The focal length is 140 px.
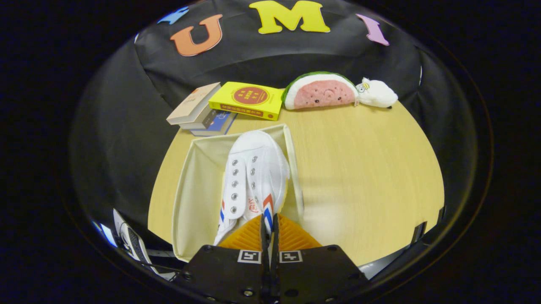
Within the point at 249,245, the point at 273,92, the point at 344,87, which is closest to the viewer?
the point at 249,245

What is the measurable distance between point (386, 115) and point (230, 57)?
0.820 m

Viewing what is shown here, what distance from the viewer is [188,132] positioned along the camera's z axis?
1.775 feet

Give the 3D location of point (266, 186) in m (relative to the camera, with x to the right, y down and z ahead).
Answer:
(-0.008, 0.039, 0.141)

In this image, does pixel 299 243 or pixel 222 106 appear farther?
pixel 222 106

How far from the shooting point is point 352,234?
215 millimetres

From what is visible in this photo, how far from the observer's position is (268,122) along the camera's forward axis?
464mm

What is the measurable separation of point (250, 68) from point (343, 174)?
2.314 feet

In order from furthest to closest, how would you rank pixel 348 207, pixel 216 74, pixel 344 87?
pixel 216 74, pixel 344 87, pixel 348 207

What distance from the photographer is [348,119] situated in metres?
0.428

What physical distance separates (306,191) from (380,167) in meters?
0.230

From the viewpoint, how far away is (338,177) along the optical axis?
12.49 inches

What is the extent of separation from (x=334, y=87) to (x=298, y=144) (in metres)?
0.272

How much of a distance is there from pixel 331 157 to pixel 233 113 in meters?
0.397

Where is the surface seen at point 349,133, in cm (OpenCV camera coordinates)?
(24.3, -7.9, 39.1)

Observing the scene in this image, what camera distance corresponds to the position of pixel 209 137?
24.3 cm

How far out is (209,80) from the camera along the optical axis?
61.0 cm

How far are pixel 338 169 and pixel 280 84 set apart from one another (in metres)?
0.603

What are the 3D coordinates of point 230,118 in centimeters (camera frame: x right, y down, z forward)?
(-16.6, -16.2, 48.7)

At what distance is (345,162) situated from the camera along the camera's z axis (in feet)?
1.104

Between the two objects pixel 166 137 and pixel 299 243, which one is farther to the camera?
pixel 166 137

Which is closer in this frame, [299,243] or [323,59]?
[299,243]

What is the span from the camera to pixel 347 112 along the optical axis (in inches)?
17.63
